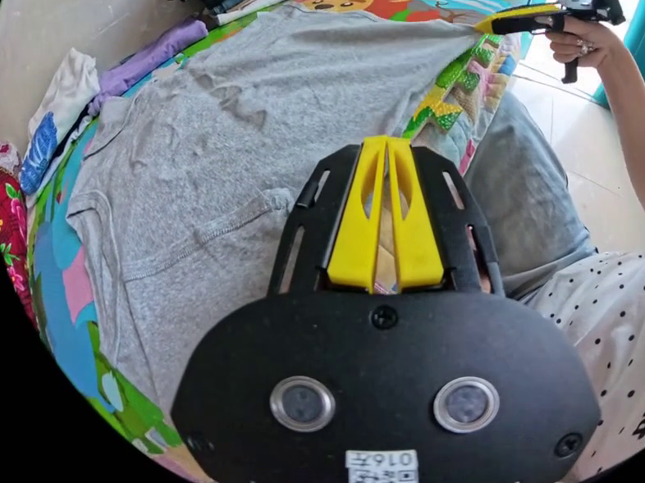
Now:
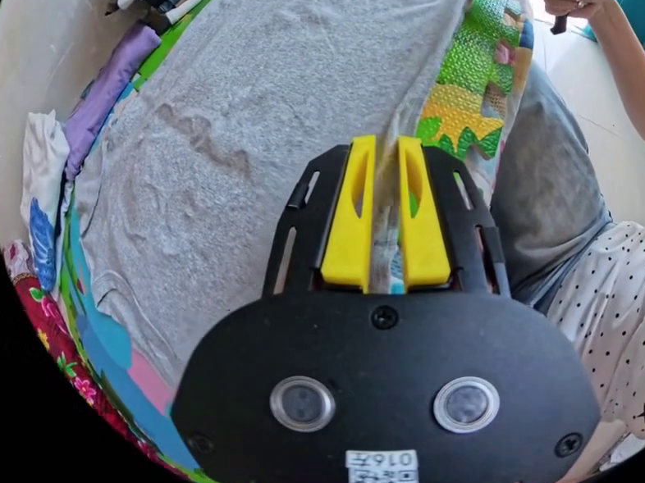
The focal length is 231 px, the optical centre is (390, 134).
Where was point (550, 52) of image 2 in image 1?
[559, 117]
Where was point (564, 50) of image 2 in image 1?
[570, 114]
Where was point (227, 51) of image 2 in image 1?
[263, 46]
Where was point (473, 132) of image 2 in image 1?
[437, 112]
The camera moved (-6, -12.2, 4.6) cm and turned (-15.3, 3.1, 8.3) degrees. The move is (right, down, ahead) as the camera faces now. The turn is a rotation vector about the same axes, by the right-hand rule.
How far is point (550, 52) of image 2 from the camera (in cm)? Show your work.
Same point in image 1: (559, 117)
Lens distortion: too large to triangulate
Depth by eye ≈ 153.8 cm
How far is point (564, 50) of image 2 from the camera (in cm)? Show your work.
Same point in image 1: (570, 114)
Lens distortion: too large to triangulate
Depth by eye ≈ 154.6 cm
